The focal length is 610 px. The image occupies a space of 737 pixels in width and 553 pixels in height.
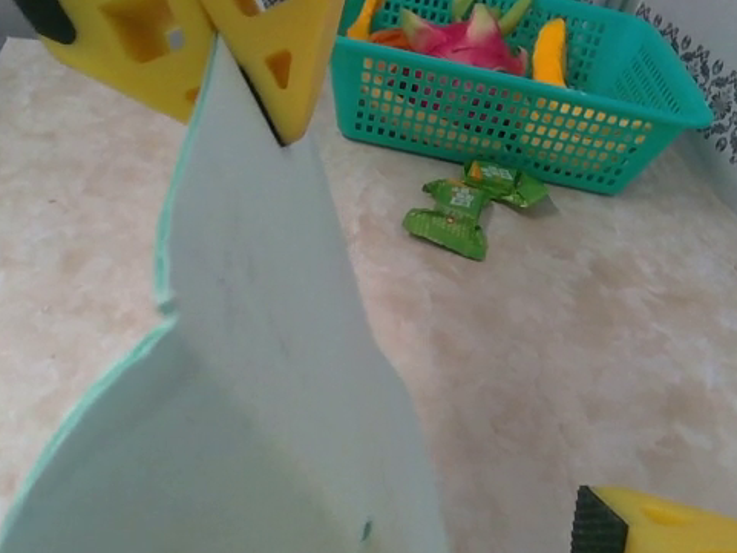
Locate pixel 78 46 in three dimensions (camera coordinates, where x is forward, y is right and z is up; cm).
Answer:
(10.0, -4.7, 3.7)

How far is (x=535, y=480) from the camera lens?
0.337 meters

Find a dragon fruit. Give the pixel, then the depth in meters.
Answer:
(475, 32), 0.545 meters

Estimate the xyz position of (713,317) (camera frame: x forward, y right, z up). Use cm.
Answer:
(47.0, 27.7, -3.3)

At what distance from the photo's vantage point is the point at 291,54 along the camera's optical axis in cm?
10.4

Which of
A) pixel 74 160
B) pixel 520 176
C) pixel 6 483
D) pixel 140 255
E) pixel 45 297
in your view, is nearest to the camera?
pixel 6 483

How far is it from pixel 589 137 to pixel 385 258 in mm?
221

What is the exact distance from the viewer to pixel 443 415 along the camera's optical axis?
0.360 meters

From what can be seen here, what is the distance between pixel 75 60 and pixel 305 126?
1.55 inches

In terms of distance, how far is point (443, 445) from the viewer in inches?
13.60

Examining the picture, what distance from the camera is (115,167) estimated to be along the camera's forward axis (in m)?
0.481

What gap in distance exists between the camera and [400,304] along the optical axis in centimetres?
42.4

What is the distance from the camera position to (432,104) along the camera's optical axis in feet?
1.699

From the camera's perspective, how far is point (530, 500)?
32.7 centimetres

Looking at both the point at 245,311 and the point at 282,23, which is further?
the point at 282,23

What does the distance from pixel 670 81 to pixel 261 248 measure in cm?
60.4

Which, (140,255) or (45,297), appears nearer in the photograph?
(45,297)

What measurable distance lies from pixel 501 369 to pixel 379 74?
262 millimetres
